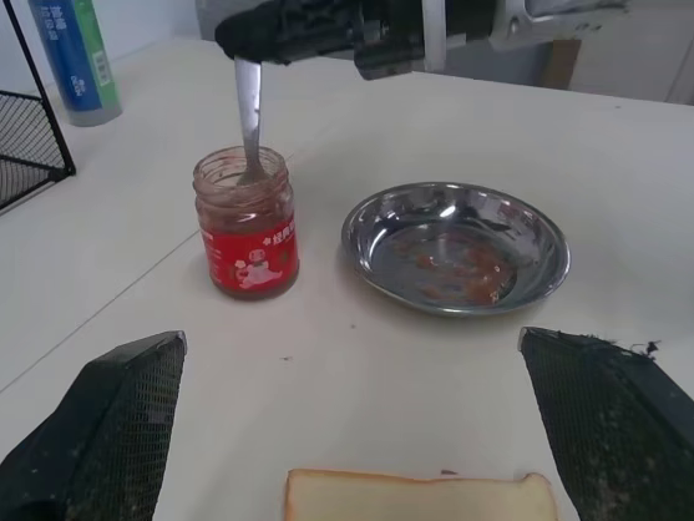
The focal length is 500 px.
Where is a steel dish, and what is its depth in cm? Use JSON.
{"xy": [456, 248], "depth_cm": 33.7}
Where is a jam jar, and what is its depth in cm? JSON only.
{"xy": [244, 222], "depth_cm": 27.2}
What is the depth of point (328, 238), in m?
0.354
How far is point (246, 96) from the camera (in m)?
0.257
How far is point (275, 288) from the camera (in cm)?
30.7
